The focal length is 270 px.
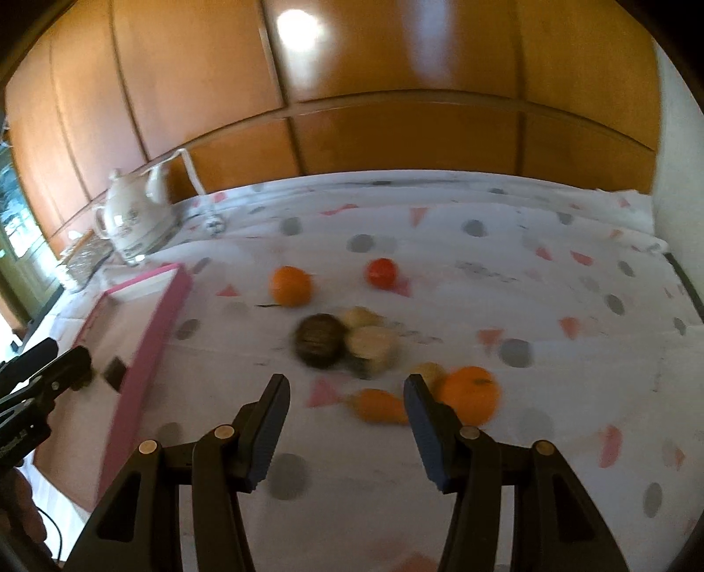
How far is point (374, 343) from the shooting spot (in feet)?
0.597

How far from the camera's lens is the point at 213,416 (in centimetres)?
17.6

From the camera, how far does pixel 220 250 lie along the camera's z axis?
0.332 m

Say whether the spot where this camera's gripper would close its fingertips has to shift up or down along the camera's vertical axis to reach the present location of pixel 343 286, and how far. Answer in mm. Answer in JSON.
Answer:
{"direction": "up", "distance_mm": 56}

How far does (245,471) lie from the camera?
0.203 ft

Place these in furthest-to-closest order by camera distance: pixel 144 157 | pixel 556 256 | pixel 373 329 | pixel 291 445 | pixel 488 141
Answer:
pixel 144 157 → pixel 488 141 → pixel 556 256 → pixel 373 329 → pixel 291 445

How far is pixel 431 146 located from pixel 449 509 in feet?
1.531

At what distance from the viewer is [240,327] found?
0.240 m

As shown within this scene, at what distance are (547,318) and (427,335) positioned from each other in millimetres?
118

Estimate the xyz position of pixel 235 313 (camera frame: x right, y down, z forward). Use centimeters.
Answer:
(-11.0, 0.8, 25.3)

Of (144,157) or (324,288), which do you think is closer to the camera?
(324,288)

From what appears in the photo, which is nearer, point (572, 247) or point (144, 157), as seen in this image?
point (572, 247)

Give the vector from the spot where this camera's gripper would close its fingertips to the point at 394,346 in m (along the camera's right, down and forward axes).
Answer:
(0.031, -0.009, 0.052)

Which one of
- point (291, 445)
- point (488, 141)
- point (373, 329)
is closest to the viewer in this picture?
point (291, 445)

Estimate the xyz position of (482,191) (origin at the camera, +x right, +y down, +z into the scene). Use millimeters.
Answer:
(213, -179, 357)

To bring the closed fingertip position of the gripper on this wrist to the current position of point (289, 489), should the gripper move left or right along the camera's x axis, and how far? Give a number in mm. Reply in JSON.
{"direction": "left", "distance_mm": 36}

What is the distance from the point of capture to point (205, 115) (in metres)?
0.370

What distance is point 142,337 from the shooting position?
201 millimetres

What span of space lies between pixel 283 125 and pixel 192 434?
0.468m

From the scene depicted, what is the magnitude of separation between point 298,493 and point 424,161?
0.470 metres

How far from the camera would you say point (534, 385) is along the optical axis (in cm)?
15.7

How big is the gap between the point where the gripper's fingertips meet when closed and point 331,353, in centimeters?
6.2

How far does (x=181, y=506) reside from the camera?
122 millimetres

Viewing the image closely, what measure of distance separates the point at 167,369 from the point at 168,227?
0.369 metres

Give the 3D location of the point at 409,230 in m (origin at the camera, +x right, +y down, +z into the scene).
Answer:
(0.076, -0.090, 0.307)

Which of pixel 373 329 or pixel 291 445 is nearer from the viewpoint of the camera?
pixel 291 445

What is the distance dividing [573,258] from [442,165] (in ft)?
0.860
